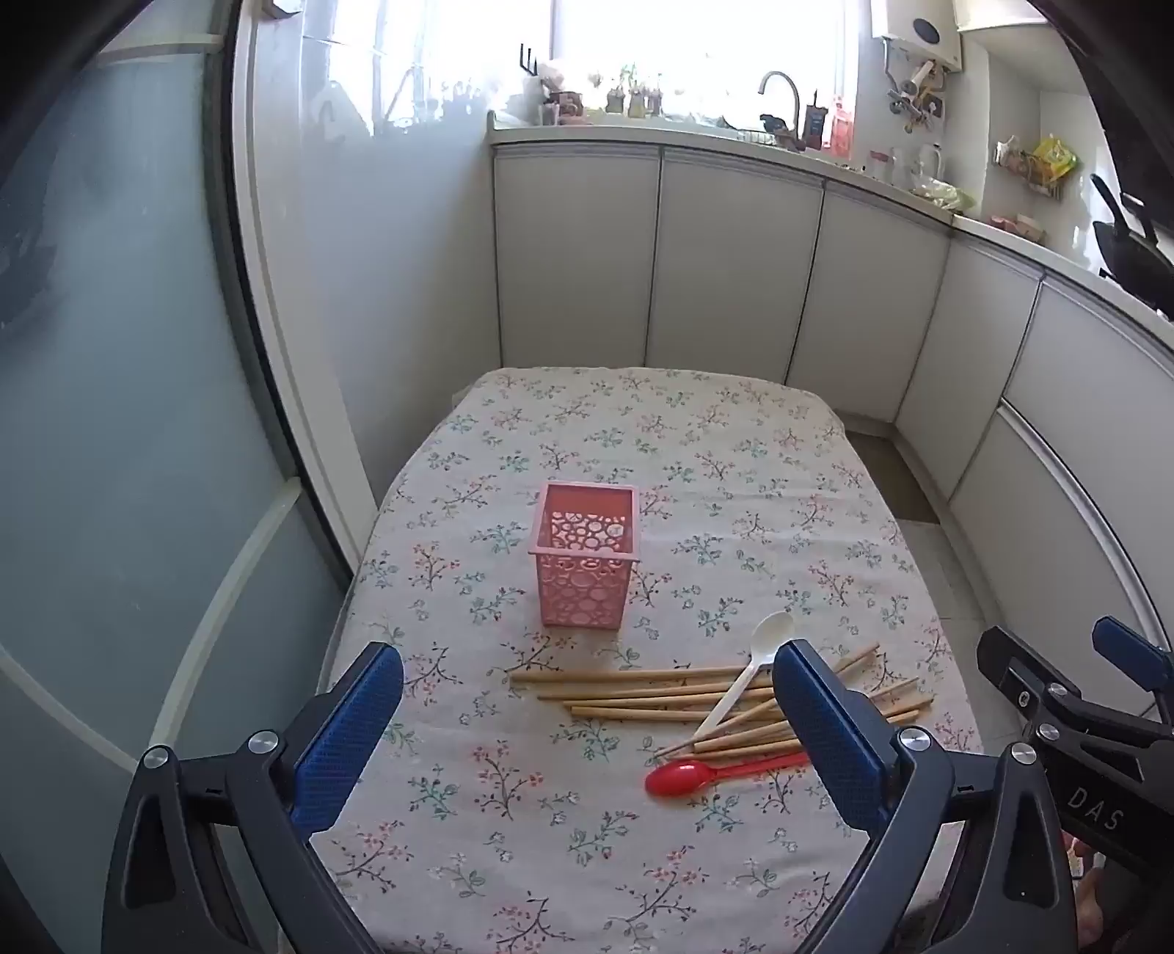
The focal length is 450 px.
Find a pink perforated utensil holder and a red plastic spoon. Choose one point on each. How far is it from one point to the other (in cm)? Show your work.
Pink perforated utensil holder: at (585, 581), depth ≈ 33.9 cm
Red plastic spoon: at (682, 776), depth ≈ 27.8 cm
Gap in the image plane ≈ 15.2 cm
Depth gap = 33.9 - 27.8 = 6.1 cm
Total distance = √(gap in the image plane² + depth gap²) = √(15.2² + 6.1²) = 16.4 cm
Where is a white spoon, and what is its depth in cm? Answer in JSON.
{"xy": [776, 627], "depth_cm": 37.8}
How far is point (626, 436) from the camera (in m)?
0.60
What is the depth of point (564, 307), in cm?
110.2
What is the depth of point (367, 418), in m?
0.62
